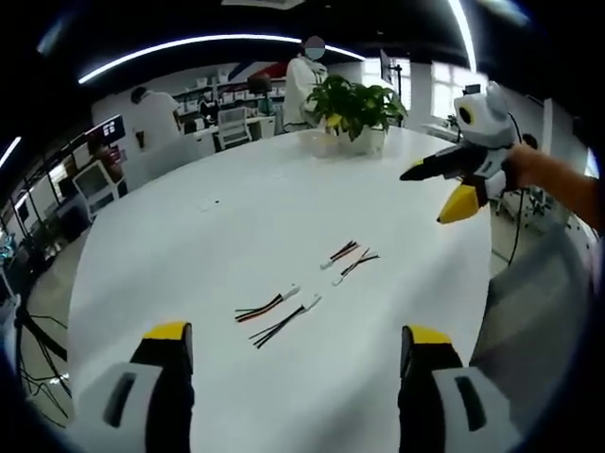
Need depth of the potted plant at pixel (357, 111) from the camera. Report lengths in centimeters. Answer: Its depth is about 59.7 cm.
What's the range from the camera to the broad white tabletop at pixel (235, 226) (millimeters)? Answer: Somewhere near 383 mm.
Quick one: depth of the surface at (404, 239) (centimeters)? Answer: It's about 32.4 cm away.
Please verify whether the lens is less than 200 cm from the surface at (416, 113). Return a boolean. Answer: false
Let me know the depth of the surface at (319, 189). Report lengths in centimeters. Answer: About 48.9 cm.
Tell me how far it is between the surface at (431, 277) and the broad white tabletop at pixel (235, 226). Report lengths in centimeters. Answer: Around 36.3 cm, point to point.
